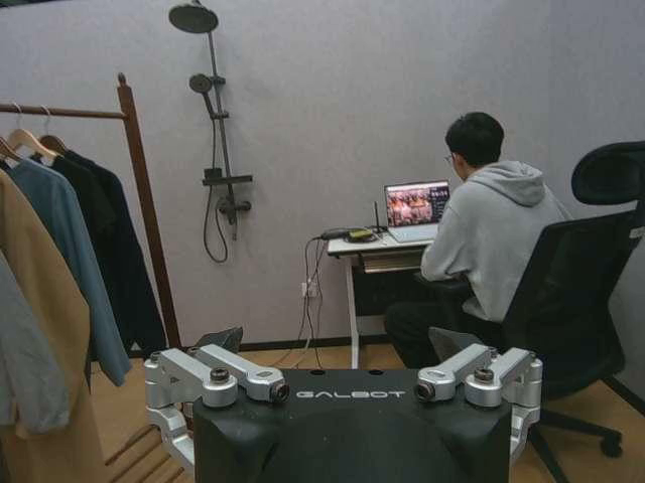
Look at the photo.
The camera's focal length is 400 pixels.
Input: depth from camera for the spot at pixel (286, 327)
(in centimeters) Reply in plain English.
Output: From the lens, the spot at pixel (286, 327) is about 254.2 cm away.
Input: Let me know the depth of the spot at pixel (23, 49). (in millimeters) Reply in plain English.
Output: The spot at pixel (23, 49) lies at roughly 2300 mm from the camera.
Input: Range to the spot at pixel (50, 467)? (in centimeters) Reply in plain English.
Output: The distance from the camera to the spot at pixel (50, 467) is 111.2 cm.
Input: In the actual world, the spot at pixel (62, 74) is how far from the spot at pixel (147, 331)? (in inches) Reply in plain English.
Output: The 3D distance between the spot at pixel (62, 74) and the spot at pixel (147, 331) comes to 75.5 in.
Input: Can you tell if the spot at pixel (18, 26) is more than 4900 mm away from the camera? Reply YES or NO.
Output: NO
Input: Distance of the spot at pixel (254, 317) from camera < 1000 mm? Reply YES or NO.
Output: NO
